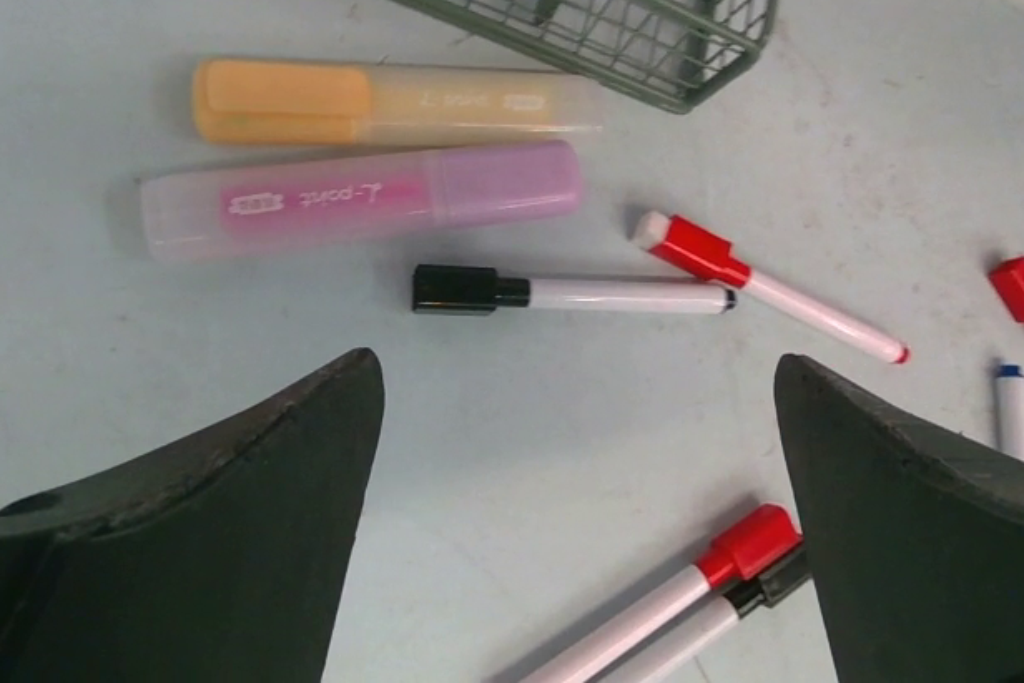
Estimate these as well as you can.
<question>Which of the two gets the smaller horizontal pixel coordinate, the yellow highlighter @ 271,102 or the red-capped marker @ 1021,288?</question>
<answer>the yellow highlighter</answer>
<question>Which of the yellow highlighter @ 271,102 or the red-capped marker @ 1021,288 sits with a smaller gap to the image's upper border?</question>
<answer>the yellow highlighter</answer>
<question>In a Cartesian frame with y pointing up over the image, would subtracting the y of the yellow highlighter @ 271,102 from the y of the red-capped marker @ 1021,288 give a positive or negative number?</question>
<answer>negative</answer>
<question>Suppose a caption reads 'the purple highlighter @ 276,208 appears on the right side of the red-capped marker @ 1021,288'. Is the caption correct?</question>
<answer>no</answer>
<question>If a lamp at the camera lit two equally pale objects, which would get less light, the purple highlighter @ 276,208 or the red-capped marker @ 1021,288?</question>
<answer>the red-capped marker</answer>
